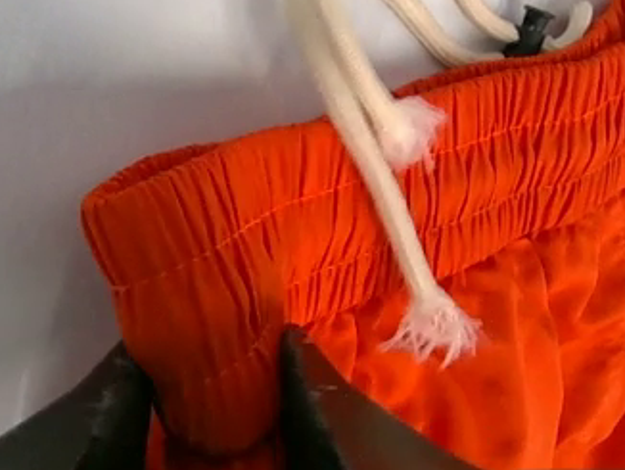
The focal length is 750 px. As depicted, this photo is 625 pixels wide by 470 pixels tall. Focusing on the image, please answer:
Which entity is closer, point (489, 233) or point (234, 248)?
point (234, 248)

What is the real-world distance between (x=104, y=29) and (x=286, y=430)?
0.08 m

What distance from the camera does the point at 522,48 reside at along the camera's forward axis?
0.20m

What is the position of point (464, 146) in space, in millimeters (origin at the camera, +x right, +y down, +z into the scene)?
(33, -20, 172)

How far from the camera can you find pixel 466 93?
6.70 inches

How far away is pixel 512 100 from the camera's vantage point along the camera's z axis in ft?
0.58

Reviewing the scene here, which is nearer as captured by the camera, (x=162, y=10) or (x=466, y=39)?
(x=162, y=10)

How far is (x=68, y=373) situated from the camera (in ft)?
0.50

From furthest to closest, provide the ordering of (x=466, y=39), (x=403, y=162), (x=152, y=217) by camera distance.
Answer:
(x=466, y=39) > (x=403, y=162) > (x=152, y=217)

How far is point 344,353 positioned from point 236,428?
0.04 metres

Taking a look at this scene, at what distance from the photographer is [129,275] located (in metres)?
0.13

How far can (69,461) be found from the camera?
0.08 m

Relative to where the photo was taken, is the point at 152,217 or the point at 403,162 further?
the point at 403,162

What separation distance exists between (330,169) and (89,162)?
4.7 cm

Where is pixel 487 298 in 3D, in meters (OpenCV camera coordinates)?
(0.041, 0.015, 0.186)

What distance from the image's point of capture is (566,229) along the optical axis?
0.663 ft

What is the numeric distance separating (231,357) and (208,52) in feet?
0.20

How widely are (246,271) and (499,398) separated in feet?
0.27

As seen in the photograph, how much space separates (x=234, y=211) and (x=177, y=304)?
1.9 centimetres

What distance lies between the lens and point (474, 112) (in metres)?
0.17

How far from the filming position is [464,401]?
0.18 meters

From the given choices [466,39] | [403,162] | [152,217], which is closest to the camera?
[152,217]

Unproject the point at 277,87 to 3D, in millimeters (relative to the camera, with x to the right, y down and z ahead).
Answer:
(-8, -32, 166)
